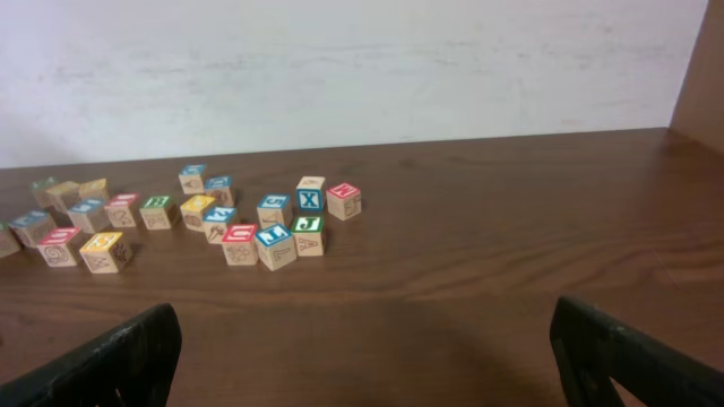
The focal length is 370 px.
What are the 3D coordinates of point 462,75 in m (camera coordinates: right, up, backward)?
(0.160, 0.196, -0.566)

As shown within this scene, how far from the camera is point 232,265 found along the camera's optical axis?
37.5cm

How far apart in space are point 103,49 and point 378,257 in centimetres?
50.6

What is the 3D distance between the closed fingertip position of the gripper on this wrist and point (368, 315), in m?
0.223

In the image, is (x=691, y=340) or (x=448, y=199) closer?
(x=691, y=340)

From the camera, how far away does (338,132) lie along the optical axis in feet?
1.997

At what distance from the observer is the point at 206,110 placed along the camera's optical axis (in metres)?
0.581

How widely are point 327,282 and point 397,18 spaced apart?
39.0cm

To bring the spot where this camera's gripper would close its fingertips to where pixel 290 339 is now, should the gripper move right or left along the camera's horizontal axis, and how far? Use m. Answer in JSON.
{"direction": "left", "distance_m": 0.055}

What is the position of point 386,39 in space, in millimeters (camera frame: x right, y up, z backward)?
(40, 239, -536)

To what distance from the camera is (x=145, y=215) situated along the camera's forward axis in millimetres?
427

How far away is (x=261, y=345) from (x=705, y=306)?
1.171ft

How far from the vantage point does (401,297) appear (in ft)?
1.059

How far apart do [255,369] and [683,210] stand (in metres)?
0.474

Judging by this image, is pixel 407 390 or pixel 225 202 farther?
pixel 225 202

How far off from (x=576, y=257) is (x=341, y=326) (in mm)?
236

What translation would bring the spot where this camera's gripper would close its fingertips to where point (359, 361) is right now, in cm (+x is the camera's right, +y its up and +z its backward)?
(0.1, -8.4, -17.8)

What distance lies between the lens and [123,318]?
0.324m

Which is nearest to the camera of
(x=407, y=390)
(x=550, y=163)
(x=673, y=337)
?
(x=407, y=390)

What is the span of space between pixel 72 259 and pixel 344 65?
1.385 feet

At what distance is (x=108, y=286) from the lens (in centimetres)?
36.1

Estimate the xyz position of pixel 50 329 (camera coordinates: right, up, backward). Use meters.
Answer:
(-0.271, -0.112, -0.319)

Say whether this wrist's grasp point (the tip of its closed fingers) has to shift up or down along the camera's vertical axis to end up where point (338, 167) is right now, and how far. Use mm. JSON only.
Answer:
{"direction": "up", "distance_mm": 86}

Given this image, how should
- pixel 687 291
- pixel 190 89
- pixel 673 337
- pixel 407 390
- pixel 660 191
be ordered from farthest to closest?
pixel 190 89 > pixel 660 191 > pixel 687 291 > pixel 673 337 > pixel 407 390

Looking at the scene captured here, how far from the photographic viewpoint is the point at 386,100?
0.583 m

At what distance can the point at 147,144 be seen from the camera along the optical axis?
60.7cm

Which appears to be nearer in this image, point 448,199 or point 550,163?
point 448,199
